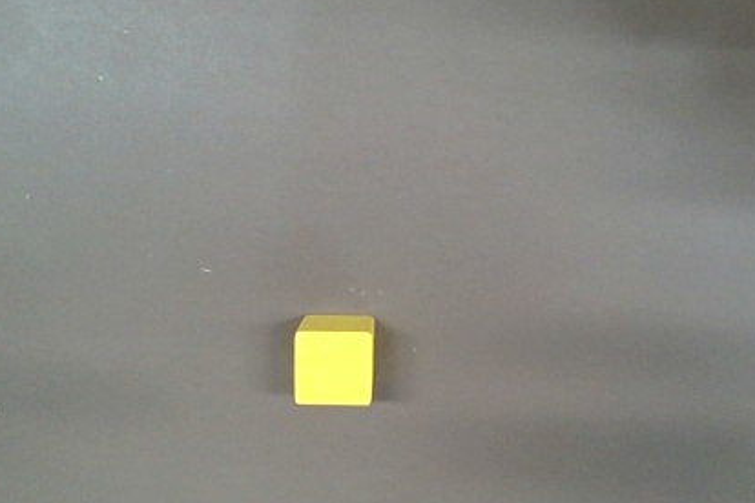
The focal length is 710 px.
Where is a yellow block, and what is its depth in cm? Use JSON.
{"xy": [332, 359], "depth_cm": 44.8}
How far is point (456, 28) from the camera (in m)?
0.457
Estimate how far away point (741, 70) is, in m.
0.461
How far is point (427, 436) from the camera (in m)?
0.511
